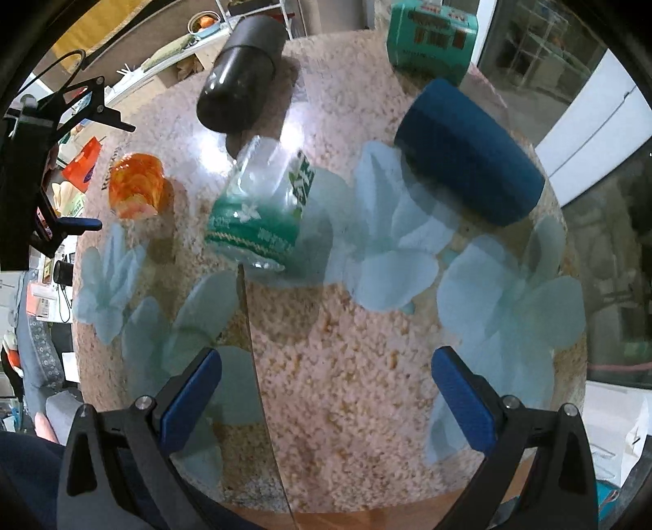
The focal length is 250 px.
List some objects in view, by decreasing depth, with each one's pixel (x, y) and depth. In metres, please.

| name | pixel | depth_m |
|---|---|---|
| orange glass | [137, 184] | 0.177 |
| dark blue cup | [444, 136] | 0.137 |

